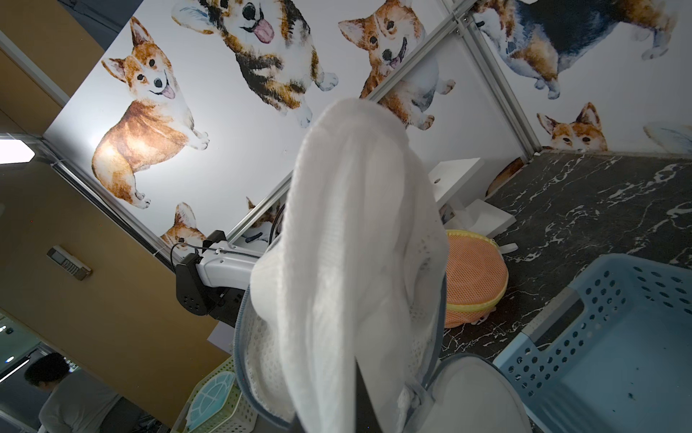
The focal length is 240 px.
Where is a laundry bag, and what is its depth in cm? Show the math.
Pixel: (477, 268)
Endpoints: (476, 320), (478, 234)
Size in the image = √((478 - 476)² + (320 - 234)²) = 86 px
Physical size ≈ 16.5 cm
Depth = focal length × physical size / size in the image = 240 × 16.5 / 86 = 46.0 cm
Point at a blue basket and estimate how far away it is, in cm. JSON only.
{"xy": [609, 379], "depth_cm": 28.7}
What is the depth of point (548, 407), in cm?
30.5
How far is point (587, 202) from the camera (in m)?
0.472
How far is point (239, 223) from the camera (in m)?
0.750
